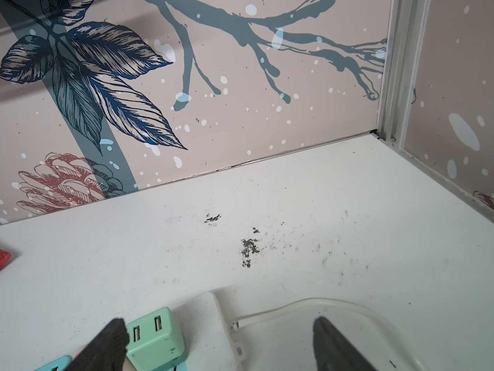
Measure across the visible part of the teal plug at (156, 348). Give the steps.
True size ≈ 4.9 cm
Edges: (141, 317), (167, 369)
Size in the image = √((167 - 141)² + (369 - 317)²) = 58 px
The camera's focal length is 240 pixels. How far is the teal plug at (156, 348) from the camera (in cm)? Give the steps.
Distance from the camera = focal length · true size / size in the image = 240 · 4.9 / 58 = 20.3 cm
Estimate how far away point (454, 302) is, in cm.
22.4
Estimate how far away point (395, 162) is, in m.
0.397
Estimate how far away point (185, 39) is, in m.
0.431
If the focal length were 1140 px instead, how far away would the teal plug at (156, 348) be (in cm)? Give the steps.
Distance from the camera = focal length · true size / size in the image = 1140 · 4.9 / 58 = 96.3 cm
